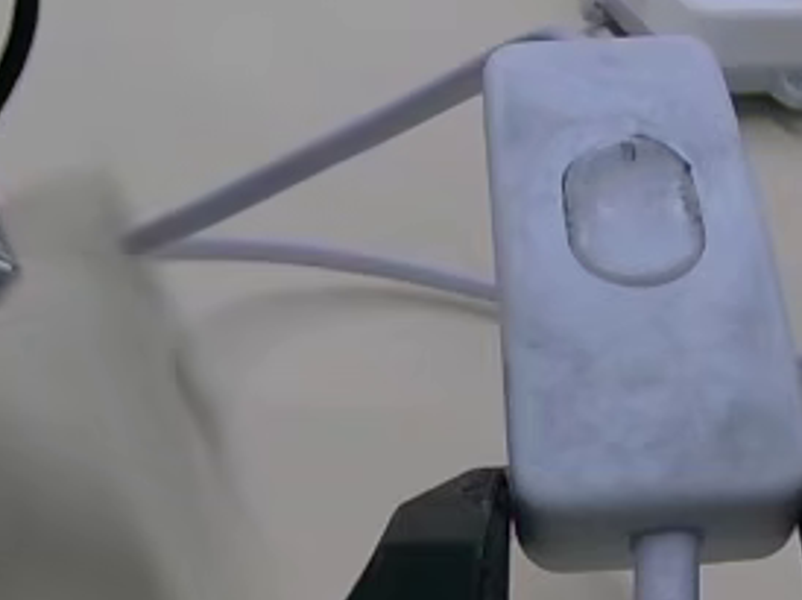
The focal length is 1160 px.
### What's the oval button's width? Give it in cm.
1.2 centimetres

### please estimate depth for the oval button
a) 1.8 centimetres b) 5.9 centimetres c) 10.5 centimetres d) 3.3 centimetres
c)

